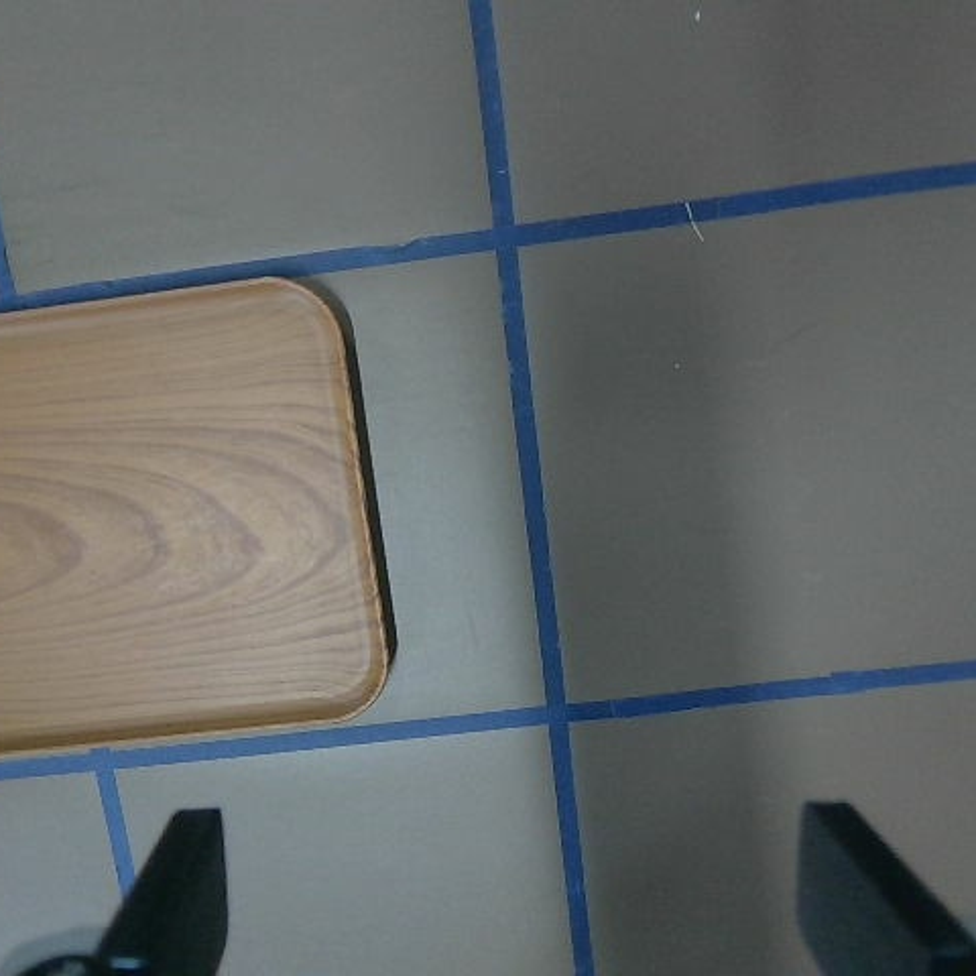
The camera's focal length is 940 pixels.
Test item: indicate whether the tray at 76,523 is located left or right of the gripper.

Left.

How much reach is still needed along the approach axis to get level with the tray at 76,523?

About 31.6 cm.

